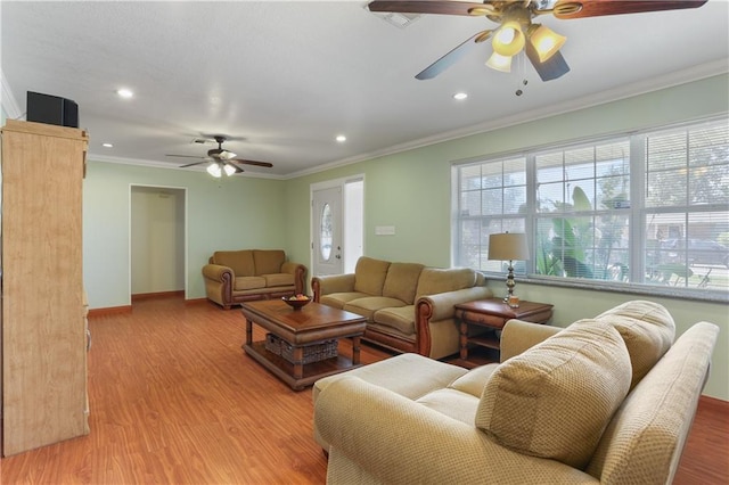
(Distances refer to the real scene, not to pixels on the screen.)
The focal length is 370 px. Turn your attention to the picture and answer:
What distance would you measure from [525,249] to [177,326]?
4.44 meters

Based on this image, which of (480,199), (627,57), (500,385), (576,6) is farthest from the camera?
(480,199)

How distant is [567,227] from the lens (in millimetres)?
3457

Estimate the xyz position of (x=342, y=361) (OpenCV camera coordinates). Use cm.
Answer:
(-20, 109, 337)

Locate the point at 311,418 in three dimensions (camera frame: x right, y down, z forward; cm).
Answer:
(-36, 120, 251)

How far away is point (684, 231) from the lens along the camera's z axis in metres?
2.83

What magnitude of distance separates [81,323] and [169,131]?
8.90 feet

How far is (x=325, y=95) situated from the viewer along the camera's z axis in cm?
318

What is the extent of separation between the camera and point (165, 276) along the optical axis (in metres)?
7.24

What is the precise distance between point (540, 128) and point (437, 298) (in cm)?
195

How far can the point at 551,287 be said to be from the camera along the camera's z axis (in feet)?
11.5

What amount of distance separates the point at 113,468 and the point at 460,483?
6.49ft

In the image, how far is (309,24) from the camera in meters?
2.11

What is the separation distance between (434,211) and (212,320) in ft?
11.5

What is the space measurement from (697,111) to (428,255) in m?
2.75

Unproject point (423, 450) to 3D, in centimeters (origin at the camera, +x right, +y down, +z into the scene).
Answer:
(17, 59, 105)

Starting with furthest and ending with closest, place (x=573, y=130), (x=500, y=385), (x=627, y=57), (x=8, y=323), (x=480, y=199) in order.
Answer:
(x=480, y=199) → (x=573, y=130) → (x=627, y=57) → (x=8, y=323) → (x=500, y=385)

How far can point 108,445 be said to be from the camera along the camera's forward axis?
2.18 m

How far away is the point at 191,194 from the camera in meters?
6.48

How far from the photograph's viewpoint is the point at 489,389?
3.36 feet

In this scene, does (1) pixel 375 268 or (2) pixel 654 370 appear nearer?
(2) pixel 654 370

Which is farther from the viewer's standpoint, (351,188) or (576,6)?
(351,188)
